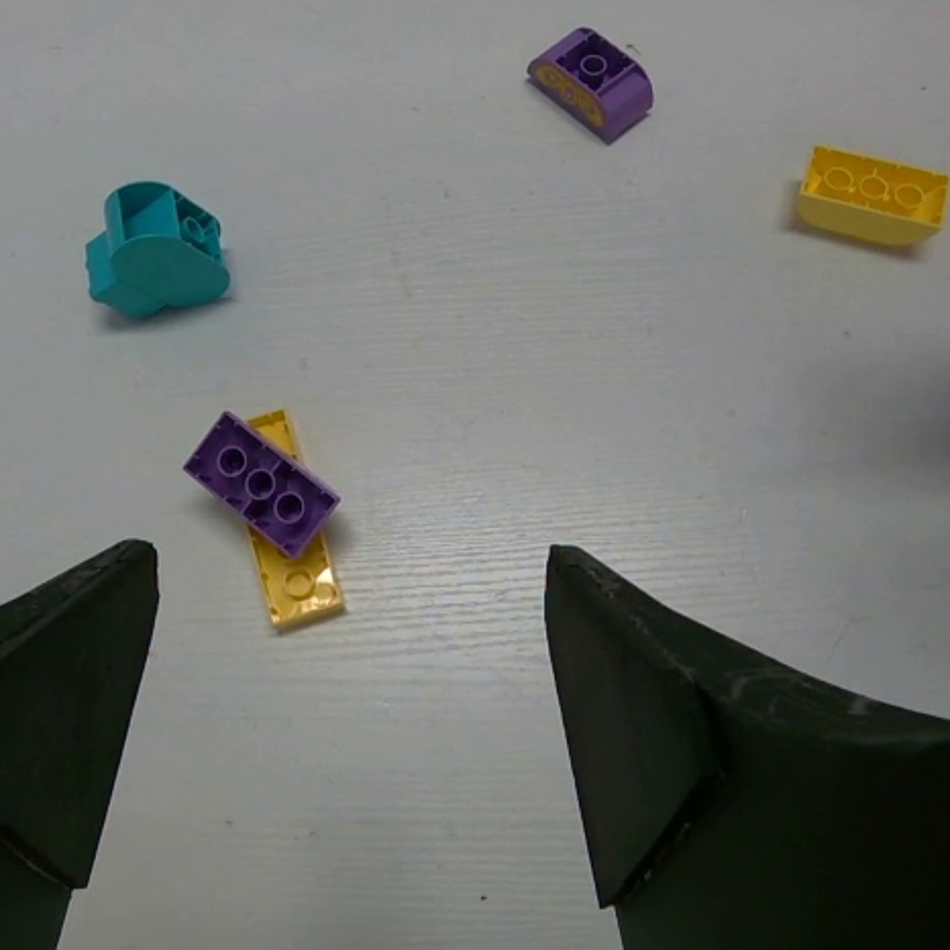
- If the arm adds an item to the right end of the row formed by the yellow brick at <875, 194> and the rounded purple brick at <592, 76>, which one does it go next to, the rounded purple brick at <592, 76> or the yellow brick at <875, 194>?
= the yellow brick
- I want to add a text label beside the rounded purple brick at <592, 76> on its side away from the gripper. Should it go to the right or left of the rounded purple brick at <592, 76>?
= right
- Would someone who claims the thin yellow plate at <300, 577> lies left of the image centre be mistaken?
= no
